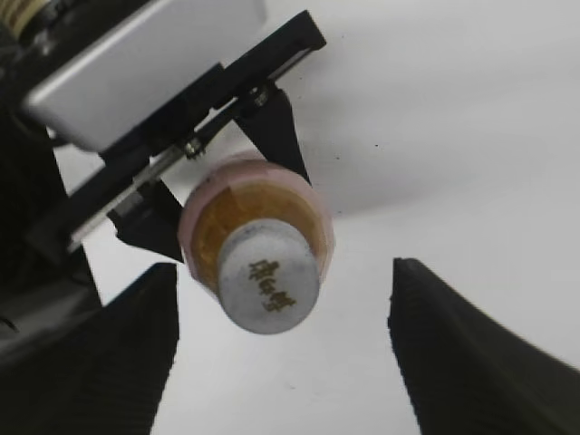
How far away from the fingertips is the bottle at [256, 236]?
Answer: ~2.0 cm
